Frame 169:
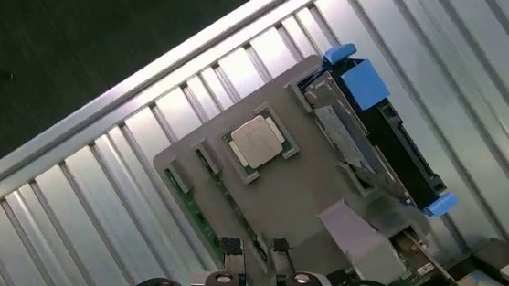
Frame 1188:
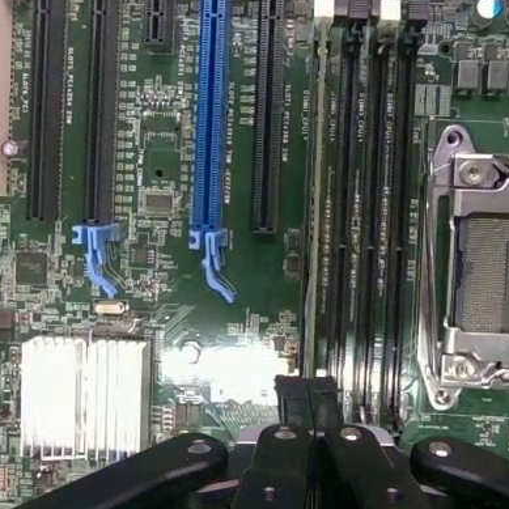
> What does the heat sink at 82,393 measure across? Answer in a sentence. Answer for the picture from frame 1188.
The breadth of the heat sink at 82,393 is about 4.5 cm.
